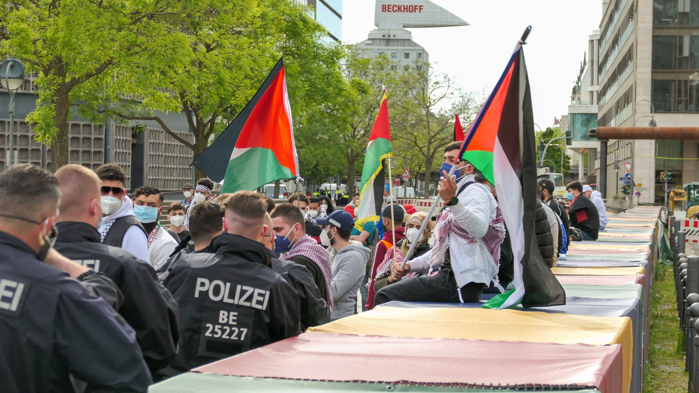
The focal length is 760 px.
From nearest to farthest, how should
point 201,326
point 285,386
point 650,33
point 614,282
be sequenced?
point 285,386 → point 201,326 → point 614,282 → point 650,33

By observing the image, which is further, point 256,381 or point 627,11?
point 627,11

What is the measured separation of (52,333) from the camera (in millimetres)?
2520

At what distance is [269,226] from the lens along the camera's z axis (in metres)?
5.30

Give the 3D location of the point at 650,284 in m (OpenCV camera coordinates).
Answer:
(4.54, 1.33, 11.55)

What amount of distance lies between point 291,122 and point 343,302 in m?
2.55

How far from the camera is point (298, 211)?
658cm

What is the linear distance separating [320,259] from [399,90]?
138ft

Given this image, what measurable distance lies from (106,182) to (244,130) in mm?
2862

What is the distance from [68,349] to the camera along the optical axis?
2.55 meters

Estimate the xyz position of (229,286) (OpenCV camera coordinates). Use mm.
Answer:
(-655, 489, 4164)

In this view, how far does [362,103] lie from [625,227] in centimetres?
2607

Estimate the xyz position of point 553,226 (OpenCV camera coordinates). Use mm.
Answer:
(2704, 402, 10117)

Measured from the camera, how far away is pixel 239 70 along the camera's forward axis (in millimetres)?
23188

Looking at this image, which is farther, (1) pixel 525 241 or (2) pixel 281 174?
(2) pixel 281 174

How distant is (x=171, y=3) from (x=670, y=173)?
53.0m

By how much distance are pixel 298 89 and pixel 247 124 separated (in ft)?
68.9

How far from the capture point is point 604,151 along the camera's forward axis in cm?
3312

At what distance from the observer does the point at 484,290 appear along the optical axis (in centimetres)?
668

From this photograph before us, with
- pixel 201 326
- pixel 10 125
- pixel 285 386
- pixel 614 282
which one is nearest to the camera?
pixel 285 386

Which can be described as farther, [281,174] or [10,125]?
[10,125]

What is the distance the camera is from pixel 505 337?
14.2 feet

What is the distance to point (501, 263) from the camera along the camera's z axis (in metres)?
6.81
